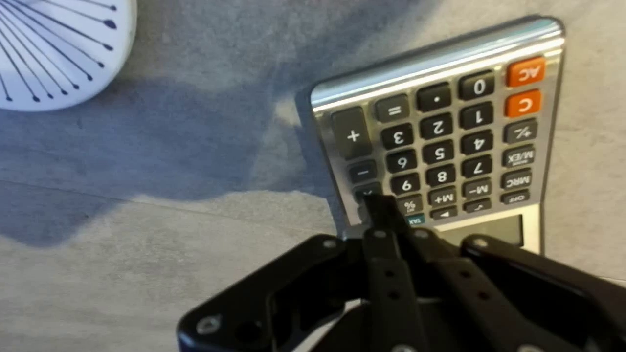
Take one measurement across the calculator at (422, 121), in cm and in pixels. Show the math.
Actual span ≈ 10.9 cm
Edges: (312, 109), (552, 135)
Apparent span = √((552 - 312)² + (135 - 109)²) = 241 px
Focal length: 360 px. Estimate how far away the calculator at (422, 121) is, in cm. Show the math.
Distance = focal length × actual span / apparent span = 360 × 10.9 / 241 = 16.3 cm
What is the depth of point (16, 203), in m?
0.19
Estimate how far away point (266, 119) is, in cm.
16.2
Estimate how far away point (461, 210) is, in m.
0.19
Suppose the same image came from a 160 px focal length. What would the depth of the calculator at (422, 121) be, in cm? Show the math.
Distance = focal length × actual span / apparent span = 160 × 10.9 / 241 = 7.2 cm
